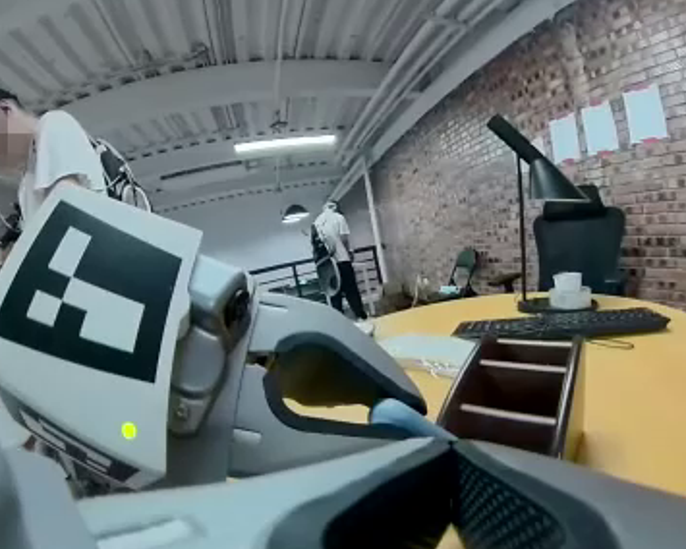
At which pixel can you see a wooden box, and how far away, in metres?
[524, 379], 0.210 metres

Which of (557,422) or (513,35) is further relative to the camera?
(513,35)

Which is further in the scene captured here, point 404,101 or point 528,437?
point 404,101

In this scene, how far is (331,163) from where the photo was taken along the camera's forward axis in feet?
18.518

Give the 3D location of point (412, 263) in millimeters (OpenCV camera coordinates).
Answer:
(983, -161, 4155)

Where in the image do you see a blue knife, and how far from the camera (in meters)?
(395, 414), 0.149 meters

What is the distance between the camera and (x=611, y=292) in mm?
834

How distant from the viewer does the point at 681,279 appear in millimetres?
825

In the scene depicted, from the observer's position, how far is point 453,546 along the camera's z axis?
166mm

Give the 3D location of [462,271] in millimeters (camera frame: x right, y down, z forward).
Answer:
(1173, -40, 2738)

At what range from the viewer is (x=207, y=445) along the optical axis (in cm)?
11.1

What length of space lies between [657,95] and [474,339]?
167.5 cm

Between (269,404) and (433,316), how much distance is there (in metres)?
0.761

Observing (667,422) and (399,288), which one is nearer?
(667,422)

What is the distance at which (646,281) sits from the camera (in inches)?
40.65

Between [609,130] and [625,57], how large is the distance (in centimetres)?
44.8

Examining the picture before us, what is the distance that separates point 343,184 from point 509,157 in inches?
155.89

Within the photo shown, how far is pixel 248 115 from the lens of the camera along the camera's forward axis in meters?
3.923

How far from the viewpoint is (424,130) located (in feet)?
10.329
